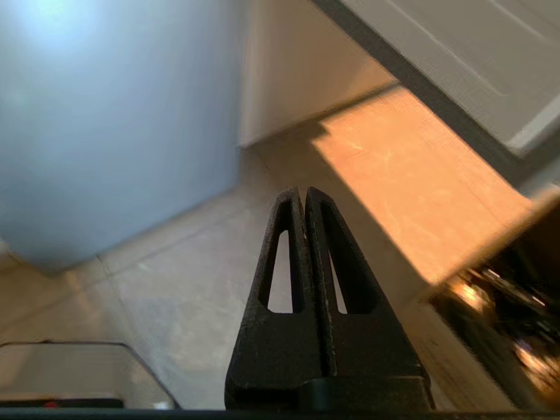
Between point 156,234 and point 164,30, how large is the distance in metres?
0.66

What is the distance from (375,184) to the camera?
1.34 m

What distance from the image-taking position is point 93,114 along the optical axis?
67.8cm

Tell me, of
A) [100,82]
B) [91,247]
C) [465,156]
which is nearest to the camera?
[100,82]

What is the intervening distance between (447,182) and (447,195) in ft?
0.19

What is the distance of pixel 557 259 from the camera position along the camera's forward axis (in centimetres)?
107.7

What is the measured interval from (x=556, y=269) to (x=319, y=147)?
2.669ft

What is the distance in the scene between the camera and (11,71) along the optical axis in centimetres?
53.9

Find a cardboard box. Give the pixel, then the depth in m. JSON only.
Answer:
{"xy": [556, 280], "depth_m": 1.109}

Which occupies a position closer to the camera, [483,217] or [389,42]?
[389,42]

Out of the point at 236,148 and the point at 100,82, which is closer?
the point at 100,82

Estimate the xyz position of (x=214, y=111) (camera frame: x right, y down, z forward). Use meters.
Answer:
(-0.152, -0.228, 0.871)

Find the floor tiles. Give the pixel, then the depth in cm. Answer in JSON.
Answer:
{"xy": [188, 291], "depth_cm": 108.3}

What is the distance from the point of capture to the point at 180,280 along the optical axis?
109.4 centimetres

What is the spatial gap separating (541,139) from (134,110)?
664mm

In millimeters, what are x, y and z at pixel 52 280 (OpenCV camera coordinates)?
(-644, 198, 1045)

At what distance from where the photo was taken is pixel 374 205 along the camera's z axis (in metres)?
1.30

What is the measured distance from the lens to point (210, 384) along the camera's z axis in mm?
981

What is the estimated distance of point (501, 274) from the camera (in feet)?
3.72
